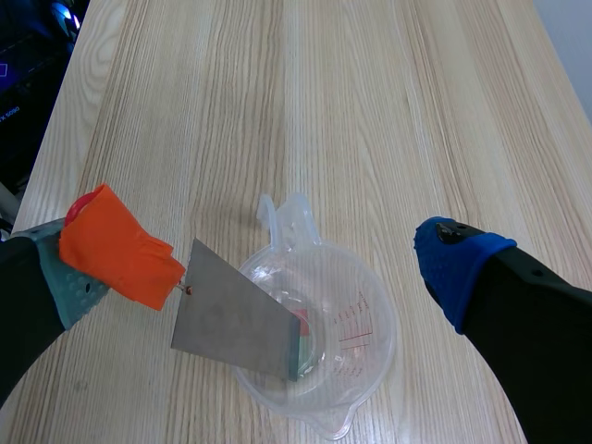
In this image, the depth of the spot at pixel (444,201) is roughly 35.0 cm.
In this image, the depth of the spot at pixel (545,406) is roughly 6.8 cm.
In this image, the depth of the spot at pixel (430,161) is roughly 36.9 cm.
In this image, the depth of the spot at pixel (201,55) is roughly 37.4 cm.
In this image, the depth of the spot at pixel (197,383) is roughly 24.2 cm.
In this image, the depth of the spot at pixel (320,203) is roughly 32.2 cm.
